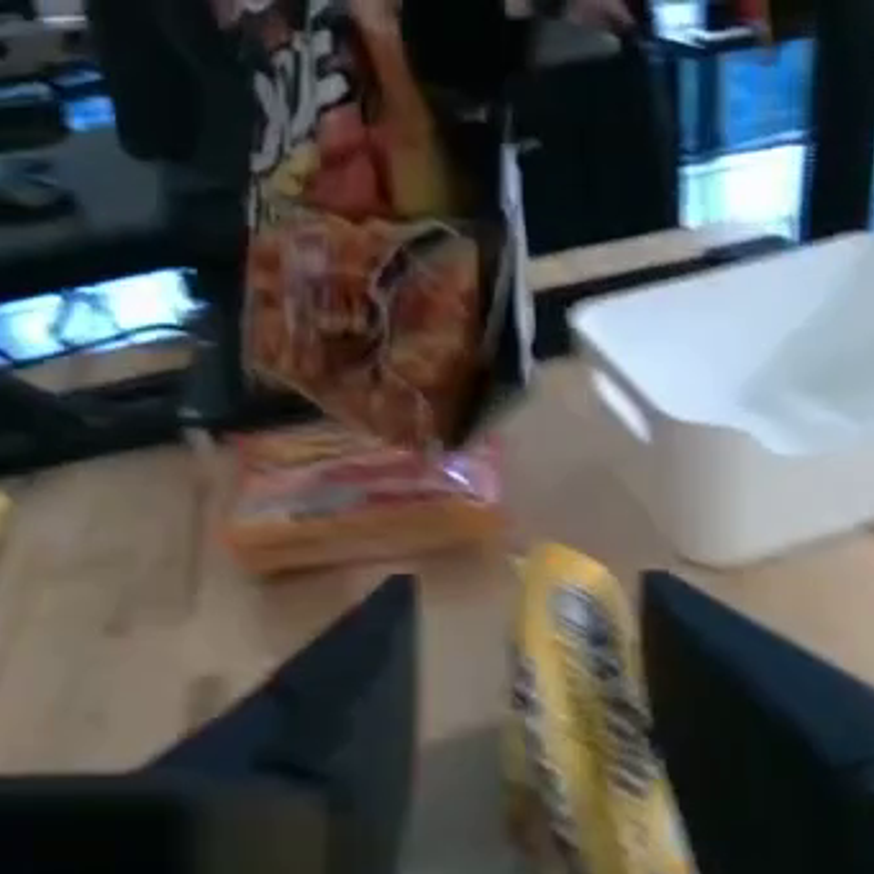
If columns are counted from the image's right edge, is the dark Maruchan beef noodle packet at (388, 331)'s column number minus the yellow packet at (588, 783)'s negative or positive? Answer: positive
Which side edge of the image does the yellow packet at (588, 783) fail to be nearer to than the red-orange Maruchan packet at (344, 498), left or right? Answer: left
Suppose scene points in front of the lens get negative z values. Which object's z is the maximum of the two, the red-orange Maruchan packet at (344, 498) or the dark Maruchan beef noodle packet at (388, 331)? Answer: the dark Maruchan beef noodle packet
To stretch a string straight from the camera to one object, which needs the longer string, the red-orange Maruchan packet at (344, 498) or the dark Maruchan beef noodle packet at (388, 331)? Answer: the red-orange Maruchan packet
